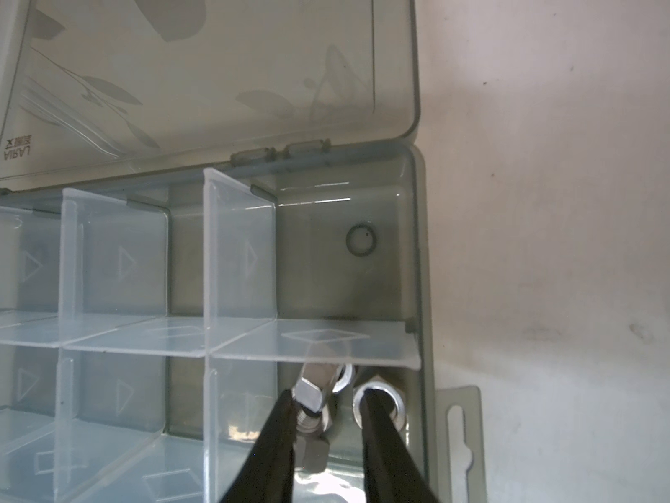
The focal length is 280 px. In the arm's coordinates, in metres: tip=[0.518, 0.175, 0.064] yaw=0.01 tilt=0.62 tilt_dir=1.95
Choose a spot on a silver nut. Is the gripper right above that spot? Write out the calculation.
Silver nut: at (311, 447)
Where the gripper would land: (335, 390)
Gap right in the picture ≈ -0.013 m
Gap up in the picture ≈ -0.026 m
Picture right, in the arm's axes = (cos(yaw), sin(yaw)) = (cos(0.01), sin(0.01)) = (1.000, 0.010)
Picture up, in the arm's axes = (-sin(yaw), cos(yaw)) = (-0.010, 1.000)
Move = gap right * picture right + gap up * picture up = -0.013 * (1.000, 0.010) + (-0.026) * (-0.010, 1.000) = (-0.013, -0.026) m
New position = tip + move = (0.518, 0.175) + (-0.013, -0.026) = (0.505, 0.149) m
Length of the move = sqrt((-0.013)^2 + (-0.026)^2) = 0.029 m
Lined up (within 0.02 m)? 0.029 >= 0.02, so no
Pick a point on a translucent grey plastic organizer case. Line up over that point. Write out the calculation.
Translucent grey plastic organizer case: at (80, 213)
Where the gripper would land: (335, 390)
Gap right in the picture ≈ -0.109 m
Gap up in the picture ≈ 0.067 m
Picture right, in the arm's axes = (cos(yaw), sin(yaw)) = (cos(0.01), sin(0.01)) = (1.000, 0.010)
Picture up, in the arm's axes = (-sin(yaw), cos(yaw)) = (-0.010, 1.000)
Move = gap right * picture right + gap up * picture up = -0.109 * (1.000, 0.010) + 0.067 * (-0.010, 1.000) = (-0.110, 0.066) m
New position = tip + move = (0.518, 0.175) + (-0.110, 0.066) = (0.408, 0.241) m
Length of the move = sqrt((-0.110)^2 + 0.066^2) = 0.128 m
Lined up before moving (within 0.02 m)? 0.128 >= 0.02, so no
